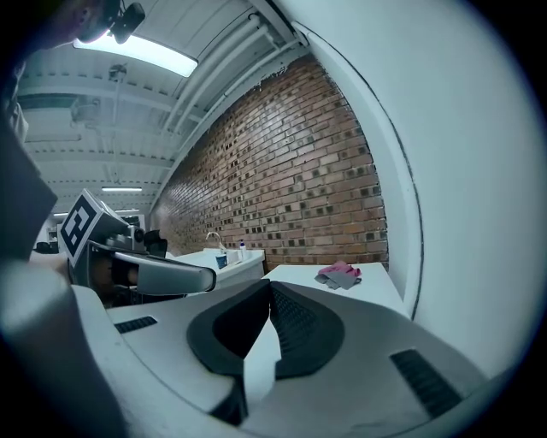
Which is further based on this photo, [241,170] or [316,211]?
[241,170]

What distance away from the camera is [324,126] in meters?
0.716

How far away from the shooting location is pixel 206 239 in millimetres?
1576

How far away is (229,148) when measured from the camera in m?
1.247

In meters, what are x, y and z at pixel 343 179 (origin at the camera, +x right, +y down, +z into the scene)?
(0.408, -0.219, 0.684)

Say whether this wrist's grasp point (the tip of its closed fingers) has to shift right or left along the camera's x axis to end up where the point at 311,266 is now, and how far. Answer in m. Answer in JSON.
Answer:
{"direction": "right", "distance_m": 0.232}

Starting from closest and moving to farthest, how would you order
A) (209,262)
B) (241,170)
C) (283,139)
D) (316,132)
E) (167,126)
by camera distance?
(316,132) → (283,139) → (209,262) → (241,170) → (167,126)

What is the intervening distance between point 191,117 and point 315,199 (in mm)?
2167

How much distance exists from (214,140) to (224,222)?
1.076m

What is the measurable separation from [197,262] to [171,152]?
2.963 meters

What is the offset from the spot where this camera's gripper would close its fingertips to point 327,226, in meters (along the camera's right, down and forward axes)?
(0.338, 0.005, 0.640)

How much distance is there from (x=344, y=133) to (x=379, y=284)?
81.2cm

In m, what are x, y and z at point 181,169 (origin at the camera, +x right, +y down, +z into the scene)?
(-1.774, -0.911, 2.119)

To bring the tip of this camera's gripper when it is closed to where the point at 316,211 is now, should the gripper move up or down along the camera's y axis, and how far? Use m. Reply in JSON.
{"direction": "up", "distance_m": 0.084}

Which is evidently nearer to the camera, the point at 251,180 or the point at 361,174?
the point at 361,174

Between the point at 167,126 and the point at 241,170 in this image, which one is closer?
the point at 241,170

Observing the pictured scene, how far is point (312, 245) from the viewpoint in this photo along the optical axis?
2.639 feet

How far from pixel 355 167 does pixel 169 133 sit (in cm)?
253.4

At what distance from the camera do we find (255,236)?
1072mm

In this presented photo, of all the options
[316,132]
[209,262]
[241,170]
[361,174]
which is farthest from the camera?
[241,170]

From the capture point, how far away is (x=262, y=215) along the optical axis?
102.1 cm

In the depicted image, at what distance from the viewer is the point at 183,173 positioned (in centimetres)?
206.1

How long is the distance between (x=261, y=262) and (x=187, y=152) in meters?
2.335

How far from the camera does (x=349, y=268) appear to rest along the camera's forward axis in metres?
0.502

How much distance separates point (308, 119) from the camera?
770 millimetres

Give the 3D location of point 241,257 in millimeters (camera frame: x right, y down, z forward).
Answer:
(-247, 322, 966)

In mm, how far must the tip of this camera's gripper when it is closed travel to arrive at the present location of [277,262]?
907
